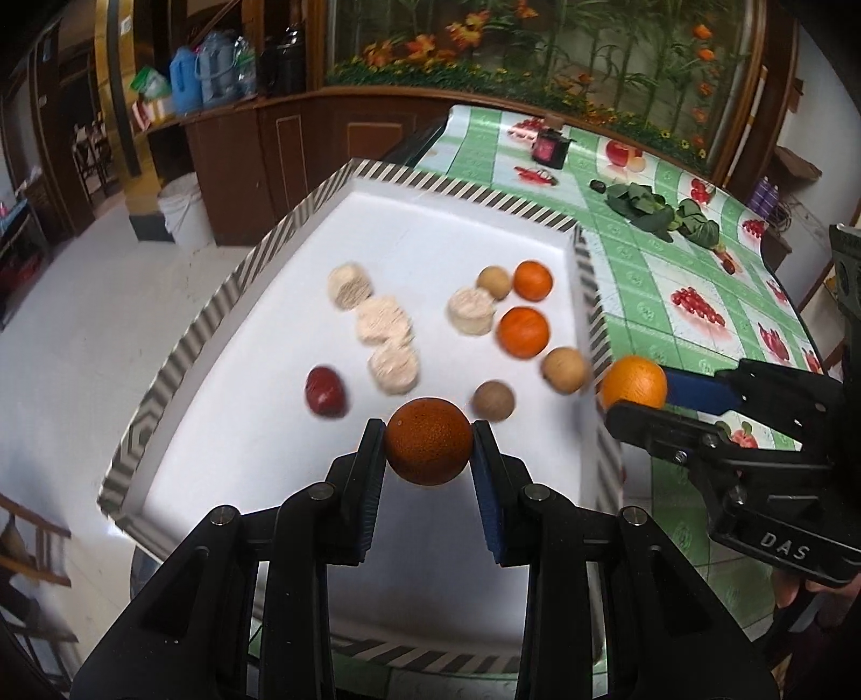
If the robot picked up the white bucket at 183,210, it would carry it to the red fruit at 324,392 by moving it to the right in the frame.
If the robot picked up the white bucket at 183,210, it would carry it to the dark jar by moving it to the right in the frame.
If the robot picked up the white tray at 442,216, it would carry it to the white bucket at 183,210 by moving it to the left in the frame.
Camera depth of the white bucket at 183,210 relative to the red fruit at 324,392: farther.
toward the white bucket at 183,210, the camera-relative depth direction for the dark jar: farther
Toward the white tray at 442,216, the red fruit at 324,392 must move in the image in this vertical direction: up.
Vertical direction in the photo, the red fruit at 324,392 to the dark jar: up.
Along the camera's depth axis, the white bucket at 183,210 relative to the white tray at 442,216 is farther.
